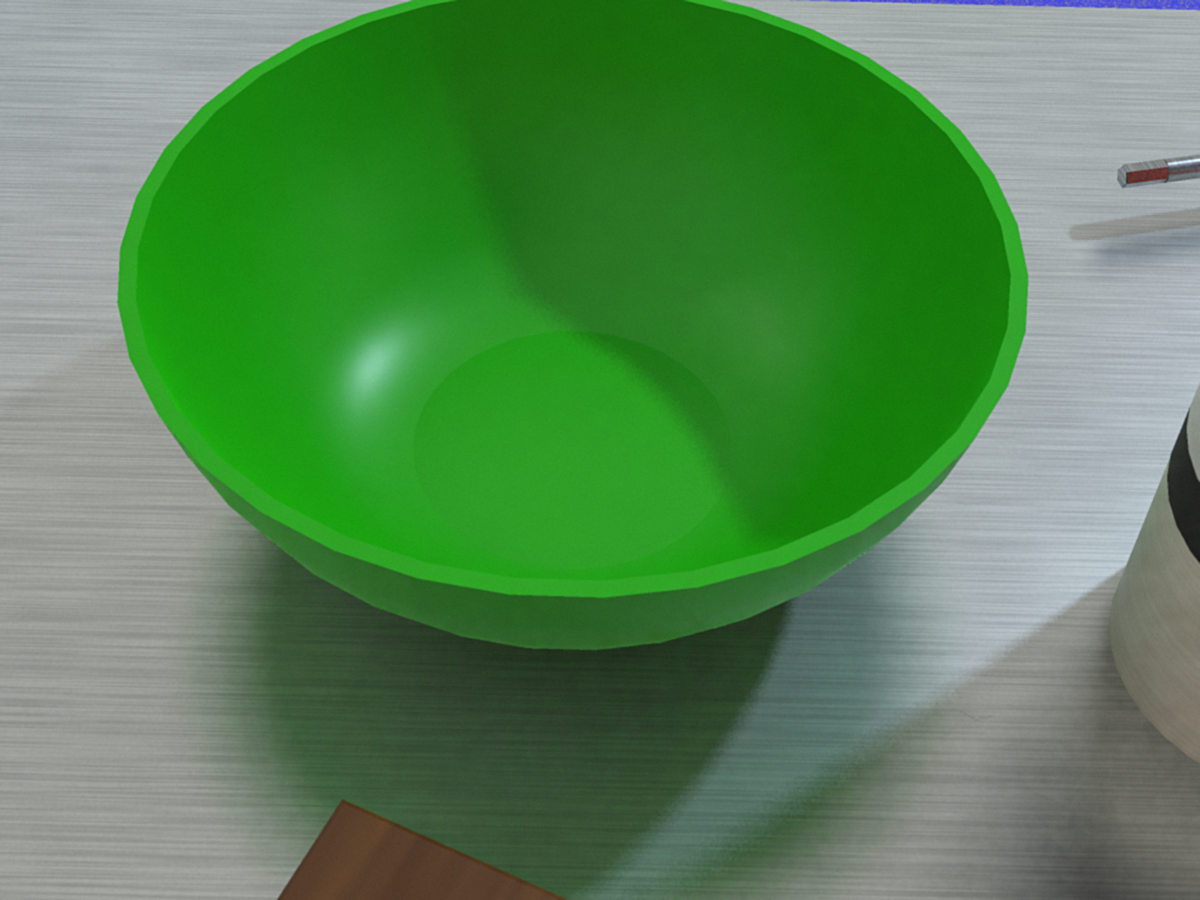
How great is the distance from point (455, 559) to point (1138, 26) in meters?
0.243

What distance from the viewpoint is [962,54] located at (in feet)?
1.406

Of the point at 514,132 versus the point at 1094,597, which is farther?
the point at 514,132

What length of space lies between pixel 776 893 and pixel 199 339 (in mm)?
138

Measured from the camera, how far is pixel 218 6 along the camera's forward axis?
1.430 ft

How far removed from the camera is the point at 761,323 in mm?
348

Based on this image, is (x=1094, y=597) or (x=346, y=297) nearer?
(x=1094, y=597)

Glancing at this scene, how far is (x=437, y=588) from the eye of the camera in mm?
247

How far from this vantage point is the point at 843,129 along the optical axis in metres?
0.336

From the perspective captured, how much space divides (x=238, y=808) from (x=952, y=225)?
0.163m

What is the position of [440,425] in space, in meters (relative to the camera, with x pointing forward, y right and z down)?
(0.337, -0.031, -0.005)

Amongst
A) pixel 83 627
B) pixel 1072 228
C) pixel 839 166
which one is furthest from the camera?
pixel 1072 228

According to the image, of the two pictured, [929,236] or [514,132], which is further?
[514,132]

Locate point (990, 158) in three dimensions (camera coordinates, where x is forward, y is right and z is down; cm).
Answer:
(40.1, 9.1, -6.8)

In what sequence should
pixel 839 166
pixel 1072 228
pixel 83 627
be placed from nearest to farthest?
pixel 83 627 → pixel 839 166 → pixel 1072 228

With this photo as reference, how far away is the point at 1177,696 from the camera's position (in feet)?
0.949

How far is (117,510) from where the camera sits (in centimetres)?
32.6

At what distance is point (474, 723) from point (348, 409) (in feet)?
0.236

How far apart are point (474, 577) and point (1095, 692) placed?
123 mm

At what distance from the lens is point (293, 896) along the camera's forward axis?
0.223 meters

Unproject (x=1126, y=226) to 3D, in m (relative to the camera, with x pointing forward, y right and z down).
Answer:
(0.386, 0.119, -0.050)

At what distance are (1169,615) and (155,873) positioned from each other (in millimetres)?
171

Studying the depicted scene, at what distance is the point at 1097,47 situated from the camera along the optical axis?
0.432m
